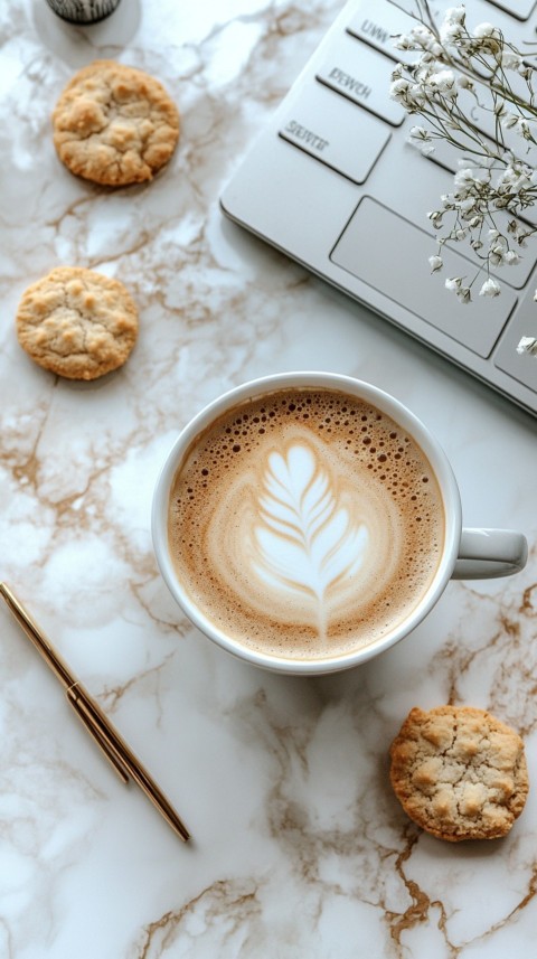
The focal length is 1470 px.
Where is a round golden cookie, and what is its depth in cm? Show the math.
Location: (459, 772)
Opposite edges: (403, 723), (514, 820)
Apparent span = √((514 - 403)² + (820 - 723)²) = 147 px
True span ≈ 5.4 cm
Depth = focal length · true span / apparent span = 1470 · 5.4 / 147 = 54.0 cm
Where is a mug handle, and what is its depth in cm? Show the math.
Location: (490, 554)
Opposite edges: (455, 562), (527, 545)
Apparent span = √((527 - 455)² + (562 - 545)²) = 74 px
True span ≈ 2.5 cm
Depth = focal length · true span / apparent span = 1470 · 2.5 / 74 = 49.7 cm
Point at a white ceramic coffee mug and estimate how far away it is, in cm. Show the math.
Location: (451, 556)
Opposite edges: (156, 496), (525, 556)
Apparent span = √((525 - 156)² + (556 - 496)²) = 374 px
True span ≈ 12.9 cm
Depth = focal length · true span / apparent span = 1470 · 12.9 / 374 = 50.7 cm
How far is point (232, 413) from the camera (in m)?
0.520
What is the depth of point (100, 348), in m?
0.550
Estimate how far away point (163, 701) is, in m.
0.547
